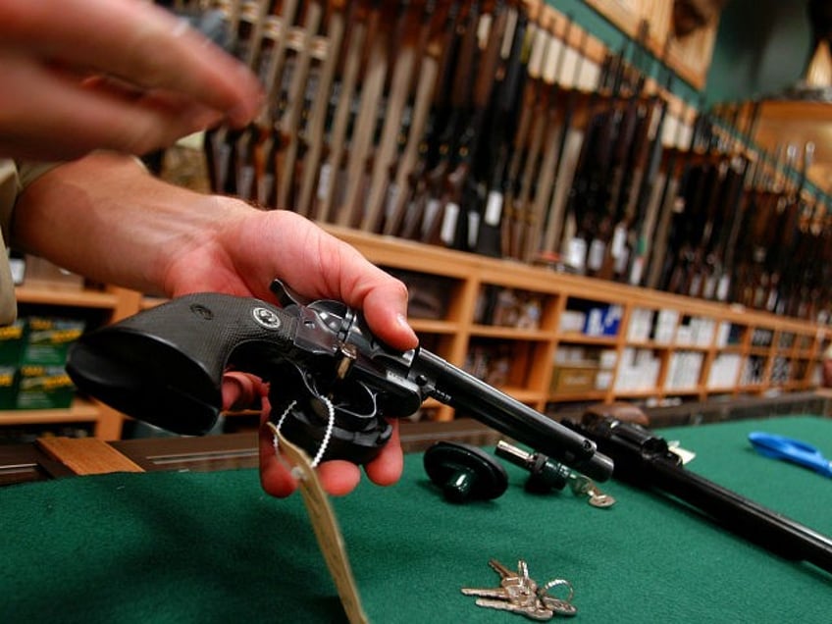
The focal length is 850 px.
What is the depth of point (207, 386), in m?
0.401
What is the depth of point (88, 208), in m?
0.624
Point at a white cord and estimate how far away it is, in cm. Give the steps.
Pixel: (326, 434)
Edge pixels: (278, 421), (332, 432)
Apparent span = √((332 - 278)² + (432 - 421)²) = 55 px
Physical span ≈ 2.9 cm
Depth = focal length · physical span / apparent span = 850 · 2.9 / 55 = 44.8 cm
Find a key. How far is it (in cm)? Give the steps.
Pixel: (507, 586)
Edge pixels: (462, 588), (536, 586)
Apparent span = √((536 - 462)² + (588 - 586)²) = 74 px
Physical span ≈ 4.0 cm
Depth = focal length · physical span / apparent span = 850 · 4.0 / 74 = 45.9 cm
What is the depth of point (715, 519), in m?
0.640
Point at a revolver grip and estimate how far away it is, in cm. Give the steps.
Pixel: (179, 356)
Edge pixels: (78, 386), (296, 323)
Apparent span = √((296 - 78)² + (386 - 323)²) = 227 px
Physical span ≈ 10.9 cm
Depth = focal length · physical span / apparent span = 850 · 10.9 / 227 = 40.8 cm
